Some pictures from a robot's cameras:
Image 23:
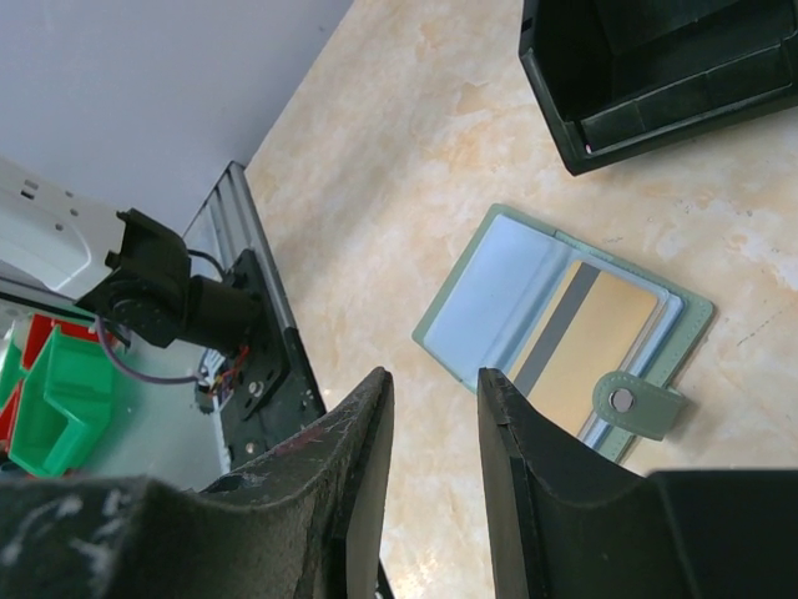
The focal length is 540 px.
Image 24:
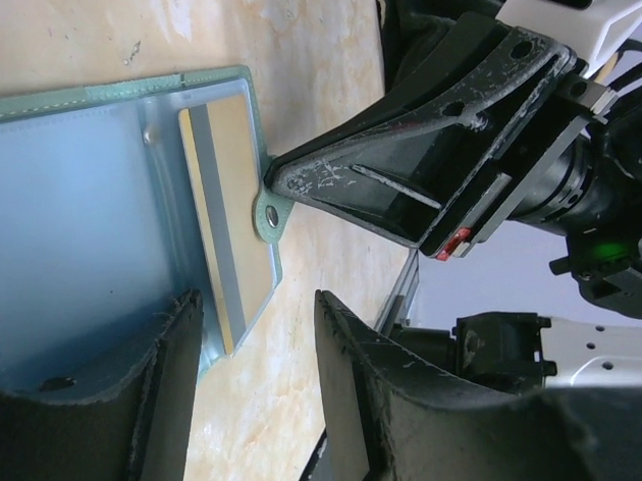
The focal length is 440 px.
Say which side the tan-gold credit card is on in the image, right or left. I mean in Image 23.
right

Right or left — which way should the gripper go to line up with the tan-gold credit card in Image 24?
left

